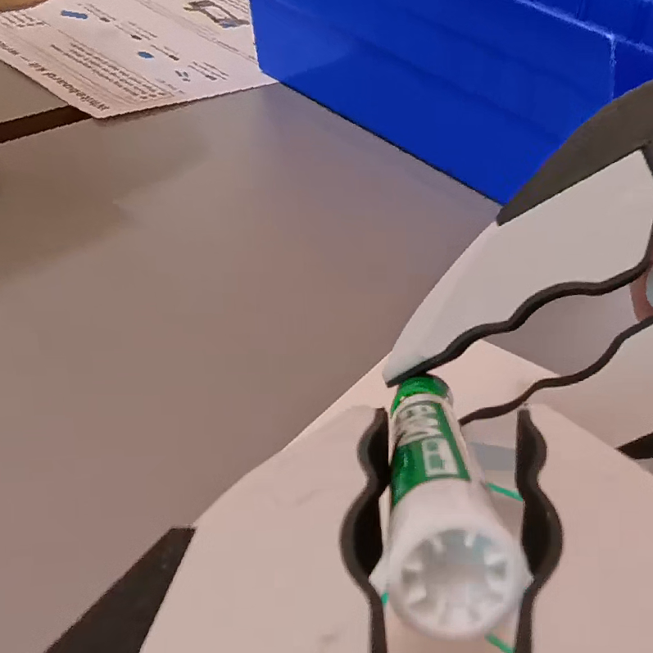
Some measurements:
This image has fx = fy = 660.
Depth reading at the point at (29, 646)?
about 181 mm

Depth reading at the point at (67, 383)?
about 266 mm

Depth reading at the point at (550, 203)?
about 177 mm

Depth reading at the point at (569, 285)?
about 173 mm

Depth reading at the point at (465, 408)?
about 257 mm

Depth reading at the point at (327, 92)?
about 481 mm

